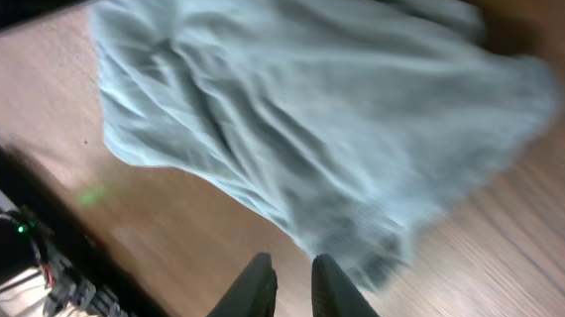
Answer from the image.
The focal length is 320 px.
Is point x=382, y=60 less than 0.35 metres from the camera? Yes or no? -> Yes
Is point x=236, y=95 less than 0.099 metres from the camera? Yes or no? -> No
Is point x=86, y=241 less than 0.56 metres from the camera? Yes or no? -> Yes
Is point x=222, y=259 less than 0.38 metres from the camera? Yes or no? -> Yes
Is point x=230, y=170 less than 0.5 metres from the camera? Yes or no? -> Yes
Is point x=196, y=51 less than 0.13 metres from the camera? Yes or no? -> No
